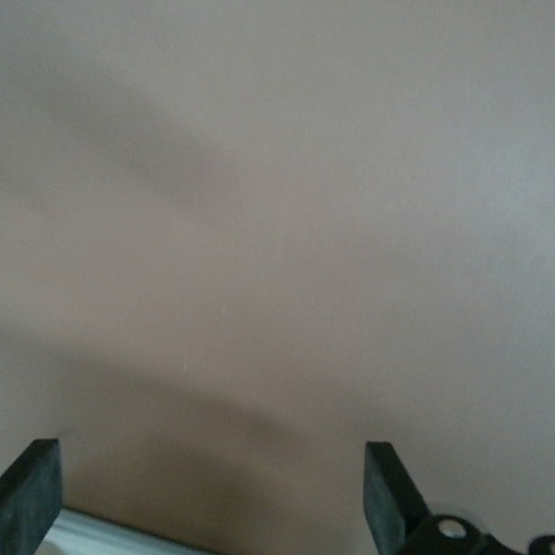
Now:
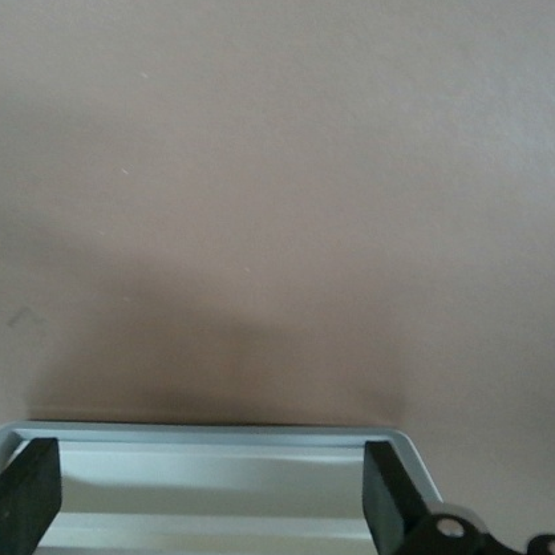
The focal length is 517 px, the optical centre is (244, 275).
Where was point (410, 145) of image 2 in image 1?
[404, 423]
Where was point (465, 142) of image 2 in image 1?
[444, 433]
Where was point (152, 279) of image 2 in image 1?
[180, 446]
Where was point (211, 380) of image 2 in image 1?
[200, 522]
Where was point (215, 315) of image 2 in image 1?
[219, 483]
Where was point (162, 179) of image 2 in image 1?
[212, 387]
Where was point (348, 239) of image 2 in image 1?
[336, 466]
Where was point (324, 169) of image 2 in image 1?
[335, 418]
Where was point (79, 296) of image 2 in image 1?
[119, 439]
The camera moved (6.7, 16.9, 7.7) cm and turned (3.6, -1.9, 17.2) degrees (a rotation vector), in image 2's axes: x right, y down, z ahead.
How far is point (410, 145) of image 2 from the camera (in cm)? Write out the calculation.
In image 1: (404, 423)
Lens distortion: small
Corrected for the turn = (404, 423) rotated by (-3.6, 1.9, -17.2) degrees = (469, 402)
Parallax in y = 402 − 145 = 257 px
Pixels from centre = 402 − 275 = 127 px
Depth = (focal length × move down − pixels from centre × move ahead) / parallax = (517 × 16.9 − 127 × 7.7) / 257 = (8737.3 − 977.9) / 257 = 7759.4 / 257 = 30.2 cm
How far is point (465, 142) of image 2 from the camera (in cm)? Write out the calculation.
In image 1: (444, 433)
Lens distortion: small
Corrected for the turn = (444, 433) rotated by (-3.6, 1.9, -17.2) degrees = (512, 400)
Parallax in y = 400 − 142 = 258 px
Pixels from centre = 400 − 275 = 125 px
Depth = (focal length × move down − pixels from centre × move ahead) / parallax = (517 × 16.9 − 125 × 7.7) / 258 = (8737.3 − 962.5) / 258 = 7774.8 / 258 = 30.1 cm
